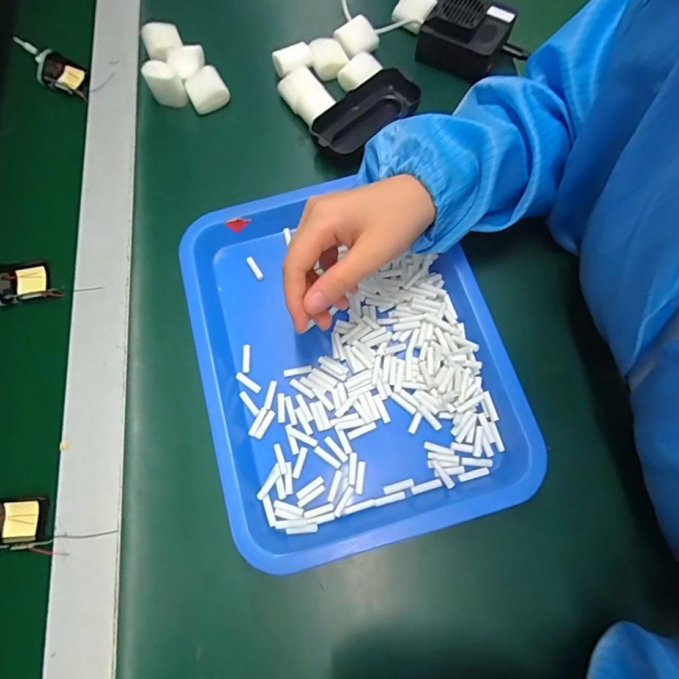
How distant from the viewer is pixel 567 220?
0.341m

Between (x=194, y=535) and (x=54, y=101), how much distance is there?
1.549ft

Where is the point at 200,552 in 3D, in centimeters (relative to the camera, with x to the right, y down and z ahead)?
(-10.5, 16.1, 31.0)

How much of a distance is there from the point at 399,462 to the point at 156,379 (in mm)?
208

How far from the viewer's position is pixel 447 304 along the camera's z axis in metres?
0.336

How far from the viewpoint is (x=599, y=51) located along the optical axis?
29.1 cm

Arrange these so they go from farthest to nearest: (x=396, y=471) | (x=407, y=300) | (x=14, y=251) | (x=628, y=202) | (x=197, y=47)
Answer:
1. (x=14, y=251)
2. (x=197, y=47)
3. (x=407, y=300)
4. (x=396, y=471)
5. (x=628, y=202)

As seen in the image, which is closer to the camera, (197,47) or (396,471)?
(396,471)

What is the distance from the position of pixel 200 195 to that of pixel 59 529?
306mm

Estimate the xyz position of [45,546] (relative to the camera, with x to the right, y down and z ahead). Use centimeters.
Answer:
(-21.4, 15.1, 29.6)

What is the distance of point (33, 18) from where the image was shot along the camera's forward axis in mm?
558

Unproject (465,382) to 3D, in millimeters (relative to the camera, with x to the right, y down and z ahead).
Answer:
(96, 33, 318)

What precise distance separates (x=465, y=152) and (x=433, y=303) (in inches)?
4.44

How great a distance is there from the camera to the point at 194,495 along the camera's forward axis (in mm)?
324

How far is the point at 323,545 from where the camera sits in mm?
277

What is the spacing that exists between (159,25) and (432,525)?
0.541 metres

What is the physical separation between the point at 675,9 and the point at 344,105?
0.834ft

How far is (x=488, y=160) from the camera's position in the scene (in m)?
0.271

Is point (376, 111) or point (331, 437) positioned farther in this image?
point (376, 111)

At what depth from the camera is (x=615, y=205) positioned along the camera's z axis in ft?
0.840

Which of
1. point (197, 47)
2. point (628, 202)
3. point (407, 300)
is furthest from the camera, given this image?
point (197, 47)

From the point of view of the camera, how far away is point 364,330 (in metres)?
0.331

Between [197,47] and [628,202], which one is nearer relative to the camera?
[628,202]
